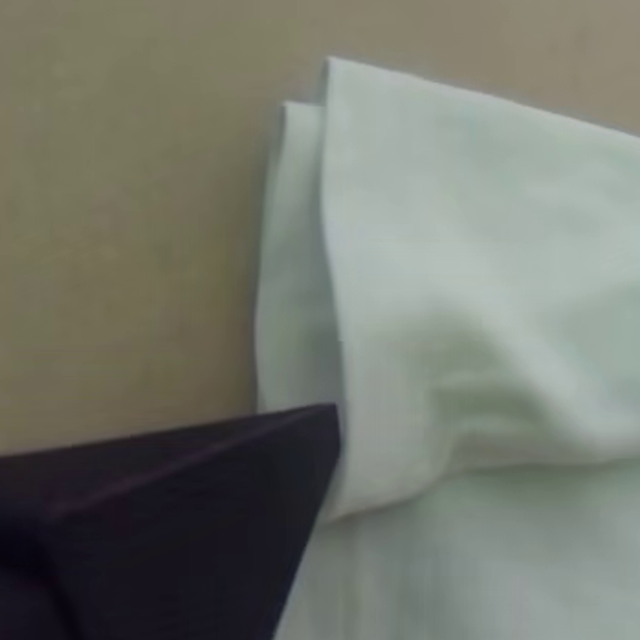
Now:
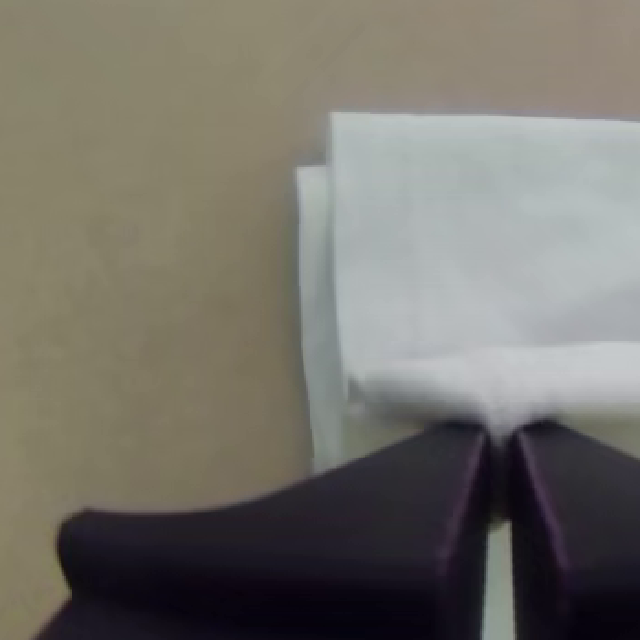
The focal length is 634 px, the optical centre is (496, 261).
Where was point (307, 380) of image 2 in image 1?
[248, 357]
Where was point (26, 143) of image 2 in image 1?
out of view
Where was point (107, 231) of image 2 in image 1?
[44, 149]
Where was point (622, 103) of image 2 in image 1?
[610, 125]
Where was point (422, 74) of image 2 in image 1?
[416, 57]
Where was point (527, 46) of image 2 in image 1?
[521, 54]
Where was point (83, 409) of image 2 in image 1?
out of view
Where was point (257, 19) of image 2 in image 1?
out of view
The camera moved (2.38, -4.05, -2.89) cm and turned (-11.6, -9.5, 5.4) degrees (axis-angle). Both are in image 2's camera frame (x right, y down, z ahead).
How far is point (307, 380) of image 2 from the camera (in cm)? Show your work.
Same point in image 1: (248, 357)
Lens distortion: too large to triangulate
Depth by eye ≈ 19.1 cm
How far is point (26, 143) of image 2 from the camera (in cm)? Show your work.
Same point in image 1: out of view, so can't triangulate
Depth by eye ≈ 17.7 cm
